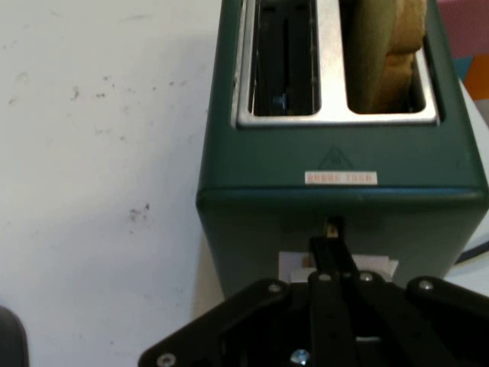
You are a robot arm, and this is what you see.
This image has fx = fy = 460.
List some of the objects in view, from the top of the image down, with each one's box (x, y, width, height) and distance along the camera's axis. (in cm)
1. bread slice: [345, 0, 81, 113]; 23.4 cm
2. green toaster: [196, 0, 293, 296]; 21.0 cm
3. black plastic object: [0, 307, 29, 60]; 32.3 cm

